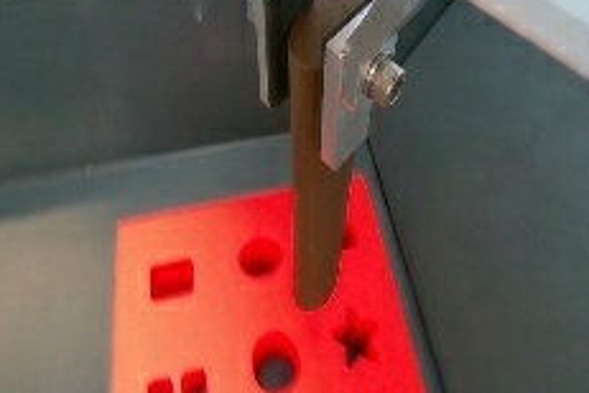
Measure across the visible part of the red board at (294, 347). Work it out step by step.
Physical size ≈ 23.1 cm
Edge pixels: (113, 347), (411, 347)
Size in pixels = 411 - 113 = 298 px
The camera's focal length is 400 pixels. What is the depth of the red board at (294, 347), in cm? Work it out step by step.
Distance = focal length × physical size / size in pixels = 400 × 23.1 / 298 = 31.0 cm
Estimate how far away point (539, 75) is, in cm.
33.6
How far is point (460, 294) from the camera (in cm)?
35.1
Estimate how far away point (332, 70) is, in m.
0.12
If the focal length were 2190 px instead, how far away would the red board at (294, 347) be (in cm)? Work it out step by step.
Distance = focal length × physical size / size in pixels = 2190 × 23.1 / 298 = 169.8 cm
